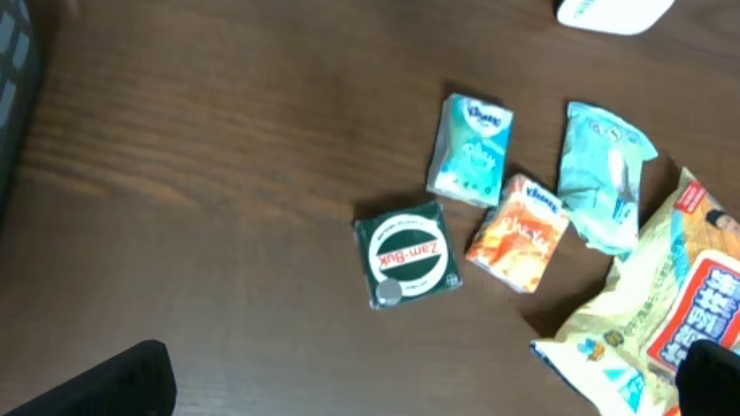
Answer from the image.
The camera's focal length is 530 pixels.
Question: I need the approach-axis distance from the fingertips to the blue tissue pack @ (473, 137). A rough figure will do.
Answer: 286 mm.

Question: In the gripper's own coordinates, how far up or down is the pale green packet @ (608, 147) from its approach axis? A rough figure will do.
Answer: Down: 80 mm.

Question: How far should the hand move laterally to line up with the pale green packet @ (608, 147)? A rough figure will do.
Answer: Right: 144 mm.

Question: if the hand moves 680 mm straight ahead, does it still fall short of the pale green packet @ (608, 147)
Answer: No.

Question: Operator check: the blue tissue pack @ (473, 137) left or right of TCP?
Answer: Right.

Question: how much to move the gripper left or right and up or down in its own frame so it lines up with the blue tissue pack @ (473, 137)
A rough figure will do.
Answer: Right: 36 mm and down: 64 mm.

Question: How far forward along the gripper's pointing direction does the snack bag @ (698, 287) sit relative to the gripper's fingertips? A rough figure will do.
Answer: 227 mm.

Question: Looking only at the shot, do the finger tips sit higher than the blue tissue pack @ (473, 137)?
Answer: No.

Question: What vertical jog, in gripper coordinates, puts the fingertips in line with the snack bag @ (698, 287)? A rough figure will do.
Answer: Down: 153 mm.

